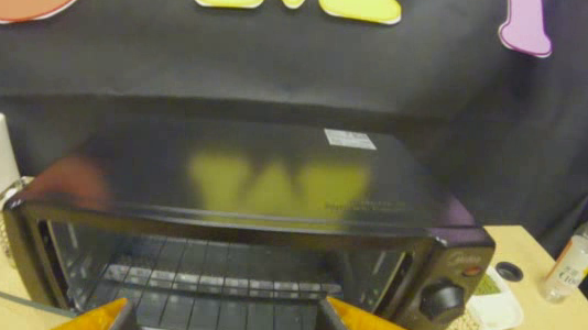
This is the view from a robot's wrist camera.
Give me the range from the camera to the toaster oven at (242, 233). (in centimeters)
20.2 centimeters.
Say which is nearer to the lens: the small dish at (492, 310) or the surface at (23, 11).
The small dish at (492, 310).
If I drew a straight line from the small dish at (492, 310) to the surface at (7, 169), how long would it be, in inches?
30.6 inches.
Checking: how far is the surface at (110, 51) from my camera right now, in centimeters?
51.8 centimeters.
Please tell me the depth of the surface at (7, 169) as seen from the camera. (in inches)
17.9 inches.
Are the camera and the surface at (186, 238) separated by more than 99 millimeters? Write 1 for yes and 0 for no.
1
